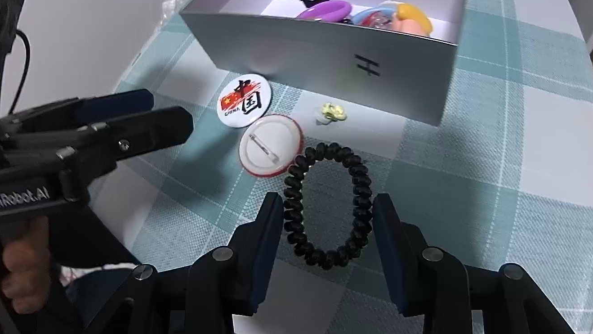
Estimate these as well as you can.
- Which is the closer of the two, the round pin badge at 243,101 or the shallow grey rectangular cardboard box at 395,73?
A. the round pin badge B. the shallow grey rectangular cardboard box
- B
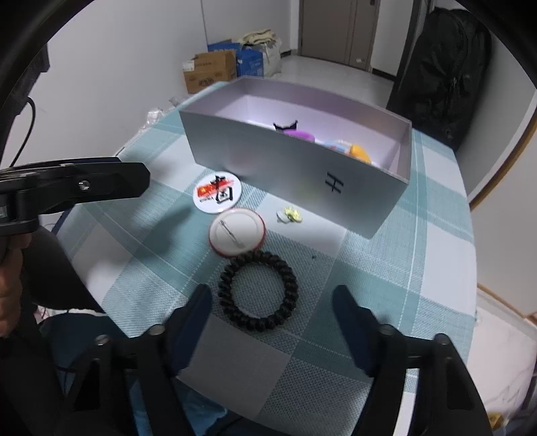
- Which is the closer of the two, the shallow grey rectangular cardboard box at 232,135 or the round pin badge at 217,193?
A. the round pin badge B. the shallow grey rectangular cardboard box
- B
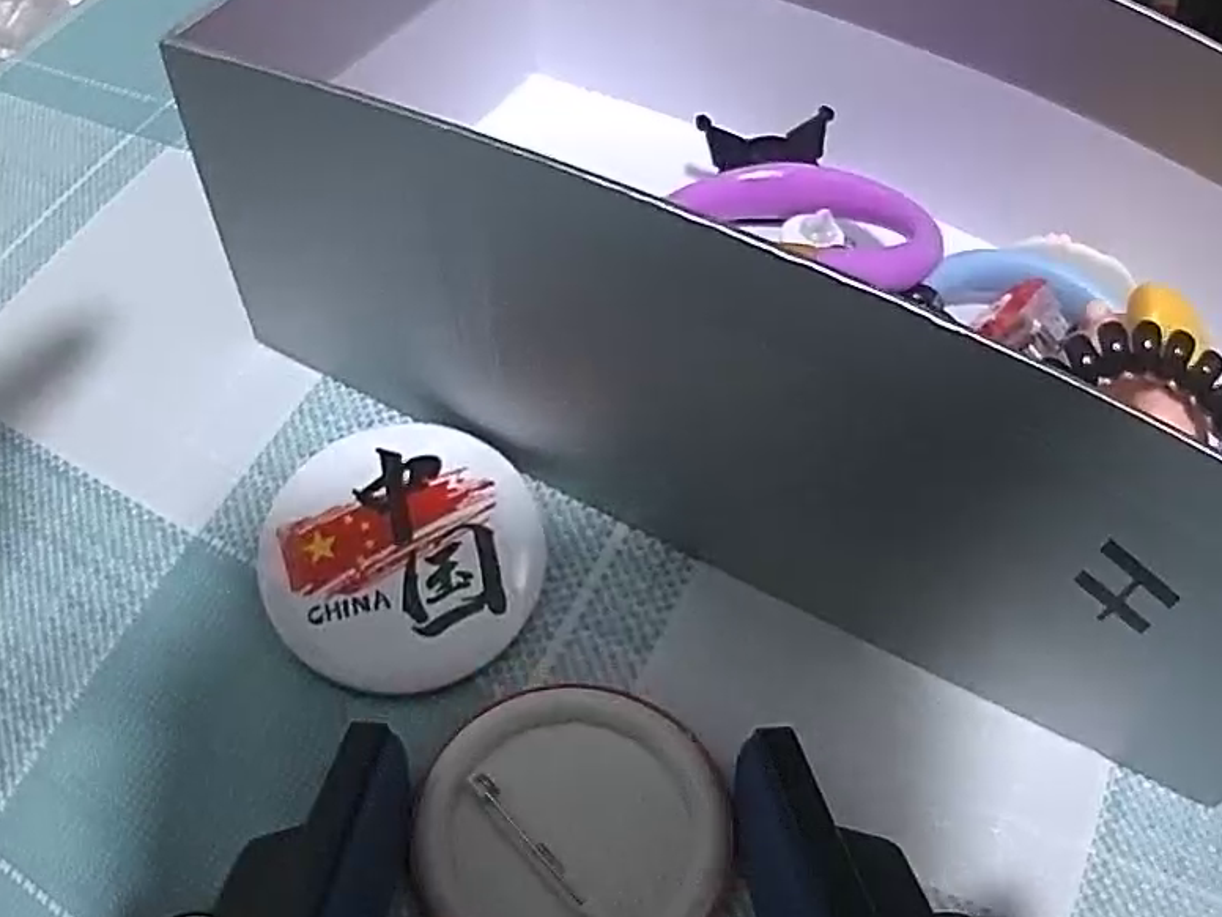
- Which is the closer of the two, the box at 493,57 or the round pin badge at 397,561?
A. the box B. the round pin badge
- B
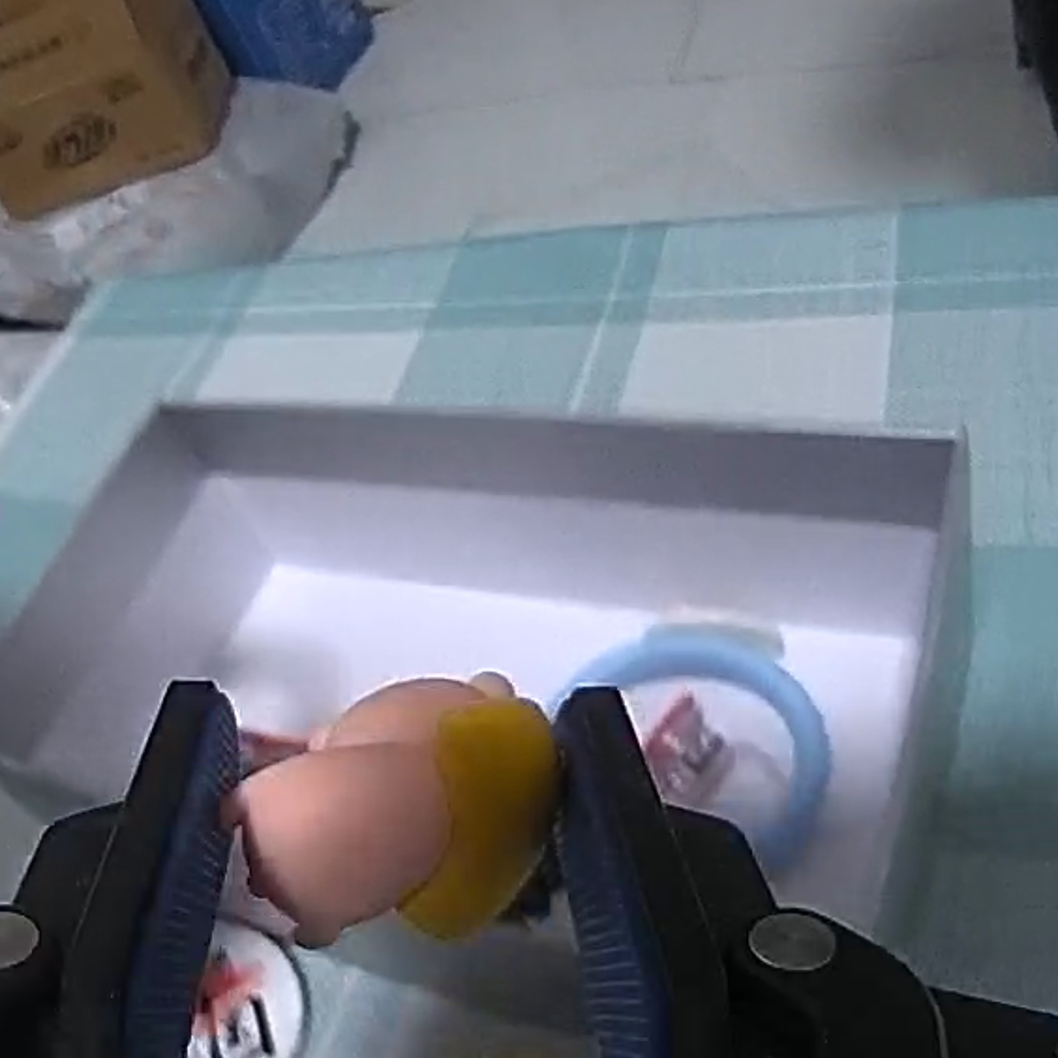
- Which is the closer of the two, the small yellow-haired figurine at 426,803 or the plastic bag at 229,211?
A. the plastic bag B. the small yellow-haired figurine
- B
